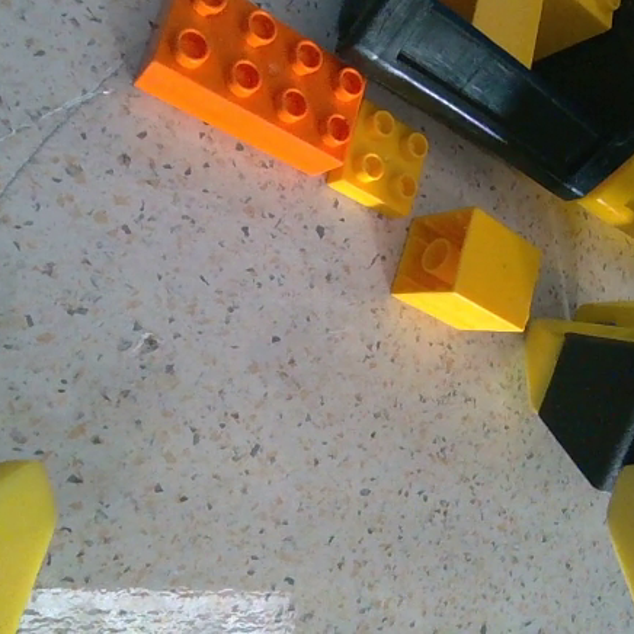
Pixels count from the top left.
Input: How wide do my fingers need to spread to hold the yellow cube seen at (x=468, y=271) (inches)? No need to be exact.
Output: The yellow cube seen at (x=468, y=271): about 2 inches.
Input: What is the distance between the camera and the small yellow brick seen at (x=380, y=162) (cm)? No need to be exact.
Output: Depth: 19 centimeters.
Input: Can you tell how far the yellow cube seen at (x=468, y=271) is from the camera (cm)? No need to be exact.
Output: It's roughly 19 centimeters from the lens.
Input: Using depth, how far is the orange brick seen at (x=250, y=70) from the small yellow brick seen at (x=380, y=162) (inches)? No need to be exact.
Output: They're about 2 inches apart.
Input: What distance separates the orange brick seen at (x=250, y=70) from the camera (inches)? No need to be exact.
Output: 6 inches.
